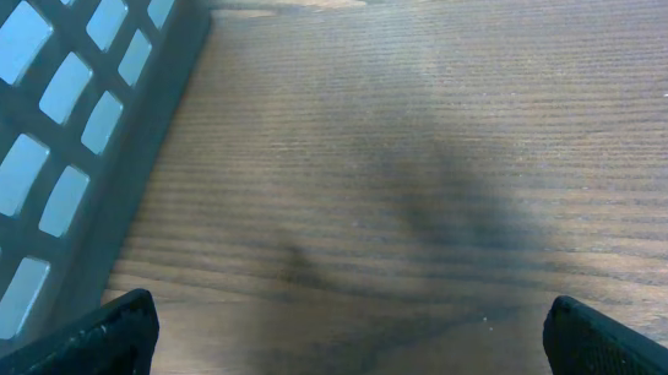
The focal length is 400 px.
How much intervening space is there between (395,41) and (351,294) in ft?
0.476

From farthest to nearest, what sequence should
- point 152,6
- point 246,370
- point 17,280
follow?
point 152,6 > point 246,370 > point 17,280

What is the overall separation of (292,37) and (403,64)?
73 millimetres

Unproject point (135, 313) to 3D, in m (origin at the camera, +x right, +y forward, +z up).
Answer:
(-0.046, 0.094, -0.029)

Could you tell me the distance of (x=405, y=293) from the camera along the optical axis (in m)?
0.166

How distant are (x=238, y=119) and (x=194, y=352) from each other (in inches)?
4.71

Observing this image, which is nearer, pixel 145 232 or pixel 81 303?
pixel 81 303

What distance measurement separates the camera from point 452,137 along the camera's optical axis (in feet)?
0.634

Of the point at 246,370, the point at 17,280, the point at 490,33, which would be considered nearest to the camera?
the point at 17,280

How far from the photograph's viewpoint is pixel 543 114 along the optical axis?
0.621 ft

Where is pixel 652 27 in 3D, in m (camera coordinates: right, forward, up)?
(0.168, 0.199, 0.084)

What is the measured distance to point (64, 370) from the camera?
72 mm

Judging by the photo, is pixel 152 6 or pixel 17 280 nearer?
pixel 17 280

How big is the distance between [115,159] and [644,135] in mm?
241

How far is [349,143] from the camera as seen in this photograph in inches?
7.97

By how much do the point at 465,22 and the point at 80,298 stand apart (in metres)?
0.240

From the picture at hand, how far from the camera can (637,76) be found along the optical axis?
18.9 centimetres

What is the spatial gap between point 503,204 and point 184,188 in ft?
0.515

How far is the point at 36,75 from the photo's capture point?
135 millimetres

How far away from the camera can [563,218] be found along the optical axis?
167 mm

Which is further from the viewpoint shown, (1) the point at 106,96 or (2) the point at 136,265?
(2) the point at 136,265

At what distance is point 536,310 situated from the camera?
15.4cm

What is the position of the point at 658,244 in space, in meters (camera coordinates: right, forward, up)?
(0.131, 0.155, -0.023)
